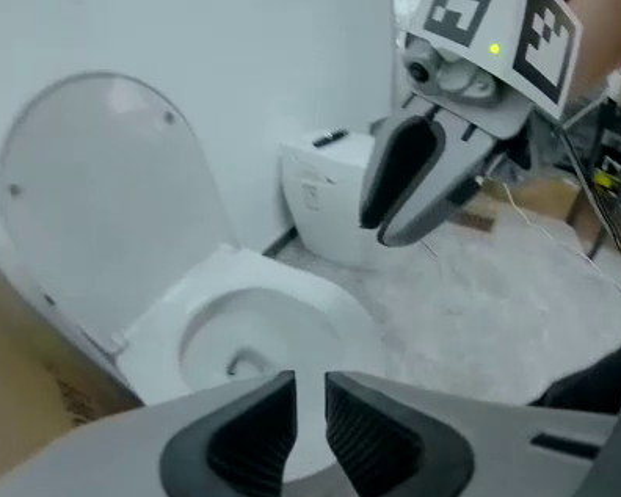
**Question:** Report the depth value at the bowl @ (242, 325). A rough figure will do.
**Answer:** ~53 cm

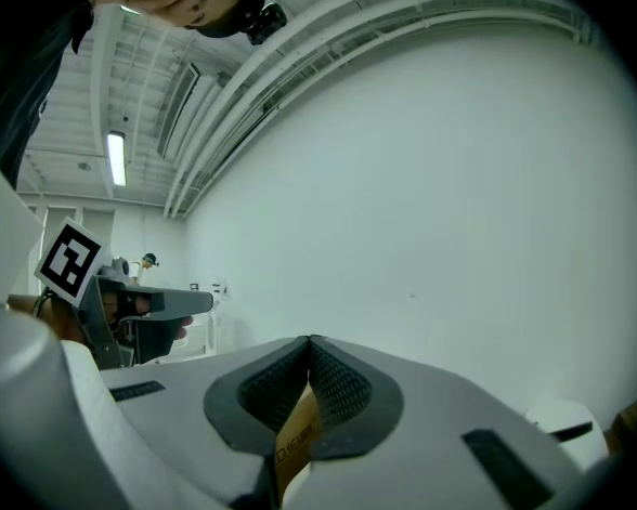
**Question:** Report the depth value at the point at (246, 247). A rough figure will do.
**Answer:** ~135 cm

